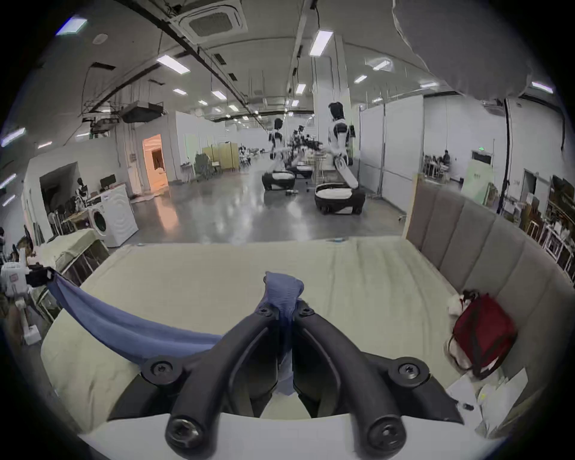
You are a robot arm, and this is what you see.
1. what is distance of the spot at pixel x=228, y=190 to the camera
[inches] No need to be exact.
157 in
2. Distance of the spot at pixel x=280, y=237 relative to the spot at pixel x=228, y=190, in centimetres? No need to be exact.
270 cm
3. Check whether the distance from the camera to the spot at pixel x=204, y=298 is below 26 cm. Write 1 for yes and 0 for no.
0
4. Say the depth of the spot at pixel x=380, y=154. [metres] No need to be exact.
2.62 m
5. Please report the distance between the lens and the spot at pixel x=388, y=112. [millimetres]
2056 mm
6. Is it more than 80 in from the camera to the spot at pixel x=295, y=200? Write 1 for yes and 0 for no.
1
